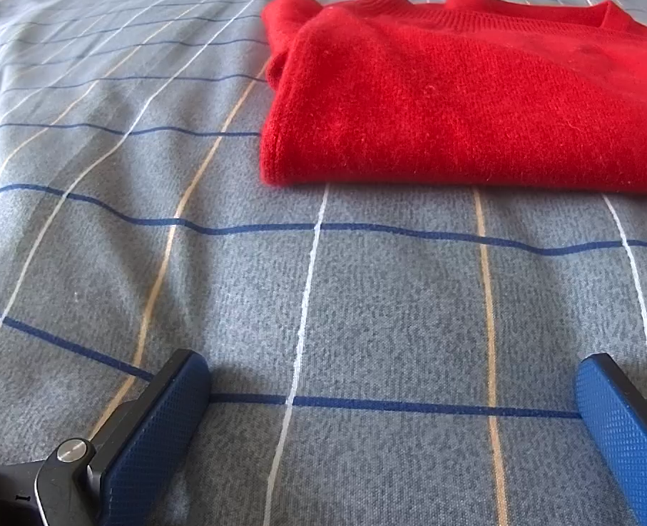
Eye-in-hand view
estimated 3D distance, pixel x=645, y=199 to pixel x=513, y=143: 5.9 centimetres
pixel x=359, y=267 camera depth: 11.5 centimetres
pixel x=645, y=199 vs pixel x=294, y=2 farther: pixel x=294, y=2
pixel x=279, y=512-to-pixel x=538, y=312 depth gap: 2.7 centimetres
